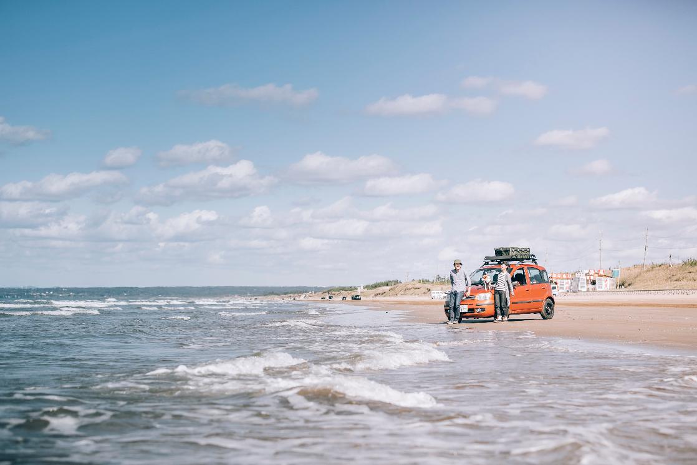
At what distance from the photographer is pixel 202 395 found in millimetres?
7387

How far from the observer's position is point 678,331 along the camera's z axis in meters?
15.0

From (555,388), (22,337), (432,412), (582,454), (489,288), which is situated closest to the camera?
(582,454)

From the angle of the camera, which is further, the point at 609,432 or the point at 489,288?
the point at 489,288

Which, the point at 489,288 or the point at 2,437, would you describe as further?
the point at 489,288

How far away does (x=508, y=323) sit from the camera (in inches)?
798

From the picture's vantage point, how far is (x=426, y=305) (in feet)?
151

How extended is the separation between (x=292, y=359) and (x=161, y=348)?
4.51 metres

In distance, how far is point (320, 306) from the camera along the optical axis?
55531mm

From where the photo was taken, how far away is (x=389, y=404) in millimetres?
6621

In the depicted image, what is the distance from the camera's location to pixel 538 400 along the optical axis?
266 inches

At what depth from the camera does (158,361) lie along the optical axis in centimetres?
1112

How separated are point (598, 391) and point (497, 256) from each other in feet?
50.4

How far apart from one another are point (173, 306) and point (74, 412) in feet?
162

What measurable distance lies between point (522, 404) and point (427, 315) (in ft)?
76.2

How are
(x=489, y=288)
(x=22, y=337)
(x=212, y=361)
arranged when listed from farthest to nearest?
1. (x=489, y=288)
2. (x=22, y=337)
3. (x=212, y=361)

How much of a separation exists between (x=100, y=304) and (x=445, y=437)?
5734 centimetres

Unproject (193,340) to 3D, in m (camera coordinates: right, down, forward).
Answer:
(-4.13, 2.88, 16.33)

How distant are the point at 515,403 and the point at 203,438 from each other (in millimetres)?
3323

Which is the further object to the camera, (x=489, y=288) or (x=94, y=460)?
(x=489, y=288)

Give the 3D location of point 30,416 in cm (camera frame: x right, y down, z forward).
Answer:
(-319, 185, 614)

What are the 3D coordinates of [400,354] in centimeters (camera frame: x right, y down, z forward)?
(92, 215, 1084)

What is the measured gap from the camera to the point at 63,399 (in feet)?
23.1
